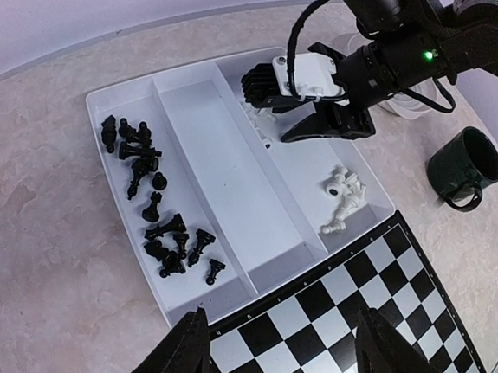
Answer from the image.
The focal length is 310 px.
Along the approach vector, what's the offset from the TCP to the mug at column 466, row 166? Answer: 25.6 centimeters
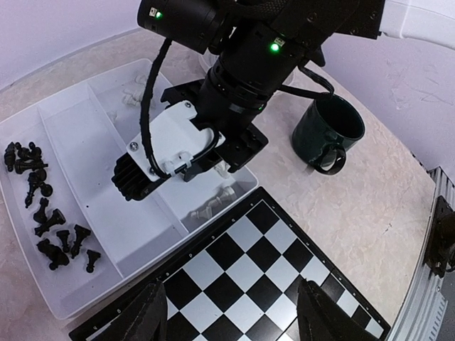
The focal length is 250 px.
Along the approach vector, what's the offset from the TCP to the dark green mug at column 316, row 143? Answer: 25.5 centimeters
